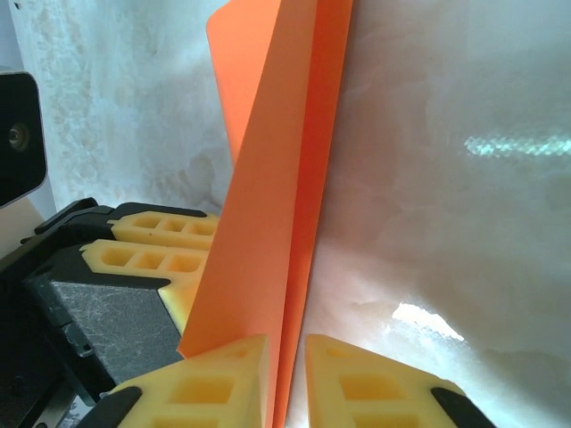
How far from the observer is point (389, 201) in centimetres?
9.9

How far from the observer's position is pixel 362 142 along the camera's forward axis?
0.101 meters

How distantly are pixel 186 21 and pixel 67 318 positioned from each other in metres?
0.132

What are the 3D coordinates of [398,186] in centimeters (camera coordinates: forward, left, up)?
(9.5, -3.1, 0.8)

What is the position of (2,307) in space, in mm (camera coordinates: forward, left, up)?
(96, 78, -25)

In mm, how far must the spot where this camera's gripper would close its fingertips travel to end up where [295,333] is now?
40

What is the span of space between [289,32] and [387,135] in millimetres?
37

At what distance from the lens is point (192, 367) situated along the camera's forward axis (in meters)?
0.071

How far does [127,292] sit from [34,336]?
0.116ft

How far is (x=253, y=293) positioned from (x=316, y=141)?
0.048 metres

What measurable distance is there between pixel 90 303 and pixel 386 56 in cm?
10.5

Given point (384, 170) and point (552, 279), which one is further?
point (384, 170)

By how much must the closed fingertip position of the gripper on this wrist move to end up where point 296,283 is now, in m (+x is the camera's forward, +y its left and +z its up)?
(0.032, -0.003, 0.012)

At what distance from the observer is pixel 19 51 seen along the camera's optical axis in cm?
53.4

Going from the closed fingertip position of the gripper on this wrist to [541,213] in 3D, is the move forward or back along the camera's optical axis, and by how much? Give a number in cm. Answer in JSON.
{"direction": "back", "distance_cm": 2.1}

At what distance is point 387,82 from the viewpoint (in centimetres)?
9.2

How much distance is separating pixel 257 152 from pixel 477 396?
8.4 centimetres

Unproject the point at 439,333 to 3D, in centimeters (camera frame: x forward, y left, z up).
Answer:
(9.5, -4.2, -3.2)

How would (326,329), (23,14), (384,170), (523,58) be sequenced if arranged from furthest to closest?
(23,14) > (326,329) > (384,170) > (523,58)

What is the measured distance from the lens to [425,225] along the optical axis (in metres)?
0.092

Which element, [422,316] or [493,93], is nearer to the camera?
[493,93]

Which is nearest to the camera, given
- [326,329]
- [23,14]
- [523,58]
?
[523,58]

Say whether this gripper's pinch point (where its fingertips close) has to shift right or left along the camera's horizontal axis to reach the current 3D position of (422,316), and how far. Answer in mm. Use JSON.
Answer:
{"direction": "right", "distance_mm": 38}

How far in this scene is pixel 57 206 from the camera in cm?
53.9

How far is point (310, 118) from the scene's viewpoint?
0.330ft

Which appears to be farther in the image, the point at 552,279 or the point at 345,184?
the point at 345,184

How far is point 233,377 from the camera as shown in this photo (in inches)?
2.66
